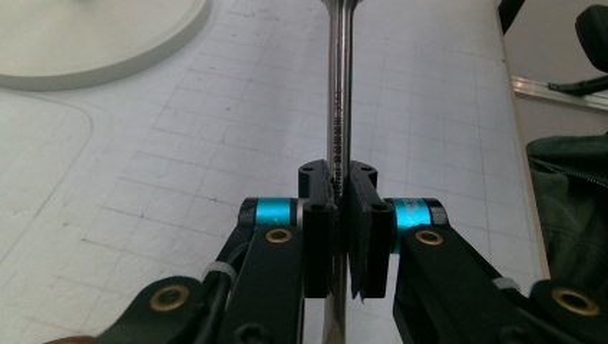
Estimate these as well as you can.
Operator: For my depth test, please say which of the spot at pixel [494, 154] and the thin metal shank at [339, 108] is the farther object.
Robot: My answer is the spot at pixel [494, 154].
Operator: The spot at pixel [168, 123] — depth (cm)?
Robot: Looks like 20.7 cm.
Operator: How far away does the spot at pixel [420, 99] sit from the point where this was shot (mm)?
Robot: That's 228 mm.
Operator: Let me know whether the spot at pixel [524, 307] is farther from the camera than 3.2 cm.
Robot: yep
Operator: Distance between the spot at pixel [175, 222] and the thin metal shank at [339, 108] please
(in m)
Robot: It comes to 0.123 m.
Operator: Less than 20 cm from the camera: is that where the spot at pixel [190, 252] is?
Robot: yep
